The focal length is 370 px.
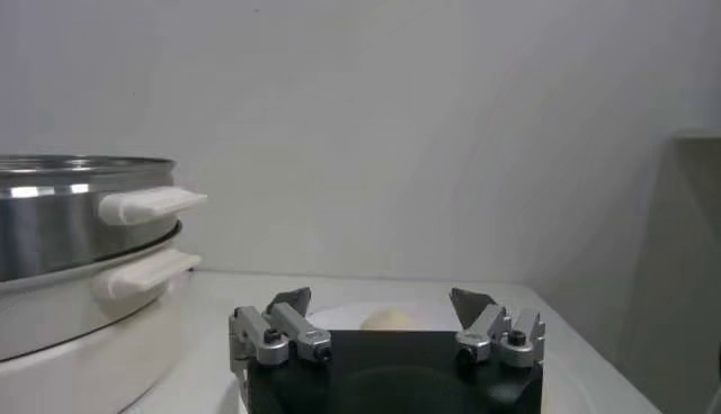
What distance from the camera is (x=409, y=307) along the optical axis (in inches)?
22.24

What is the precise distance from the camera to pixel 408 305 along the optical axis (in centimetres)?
56.9

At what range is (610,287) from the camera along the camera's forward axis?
641 millimetres

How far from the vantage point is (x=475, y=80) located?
1.960ft

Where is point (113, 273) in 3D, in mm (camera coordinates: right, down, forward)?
(-196, 51, 285)

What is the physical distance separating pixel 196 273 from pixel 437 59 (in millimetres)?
566

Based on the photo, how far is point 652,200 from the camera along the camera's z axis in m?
0.611

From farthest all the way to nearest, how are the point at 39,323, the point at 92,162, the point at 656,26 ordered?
the point at 656,26 → the point at 92,162 → the point at 39,323

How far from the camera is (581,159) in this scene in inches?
23.84

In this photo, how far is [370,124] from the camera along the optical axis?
0.625 meters

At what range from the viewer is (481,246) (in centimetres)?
64.5

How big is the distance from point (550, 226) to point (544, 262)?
6.5 centimetres

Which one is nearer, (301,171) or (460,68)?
(460,68)

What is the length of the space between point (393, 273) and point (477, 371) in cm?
53.0

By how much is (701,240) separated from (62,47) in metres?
1.152

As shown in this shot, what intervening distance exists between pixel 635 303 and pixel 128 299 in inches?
29.90

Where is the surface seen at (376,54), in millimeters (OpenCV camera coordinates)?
(20, -253, 605)

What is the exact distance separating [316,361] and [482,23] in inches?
23.67

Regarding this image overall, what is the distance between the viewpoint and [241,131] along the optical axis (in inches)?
25.55

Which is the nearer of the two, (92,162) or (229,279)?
(92,162)

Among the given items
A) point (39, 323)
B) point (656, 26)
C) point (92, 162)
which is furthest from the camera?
point (656, 26)

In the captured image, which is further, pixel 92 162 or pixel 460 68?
pixel 460 68

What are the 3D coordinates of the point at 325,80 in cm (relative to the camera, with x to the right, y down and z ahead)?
(-6.7, -21.6, 62.1)
